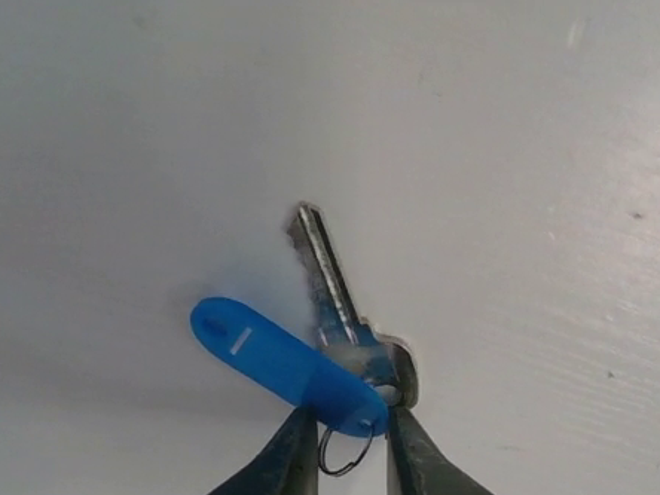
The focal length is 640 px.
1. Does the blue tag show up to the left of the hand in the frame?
yes
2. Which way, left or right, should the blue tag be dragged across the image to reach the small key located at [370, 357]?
right
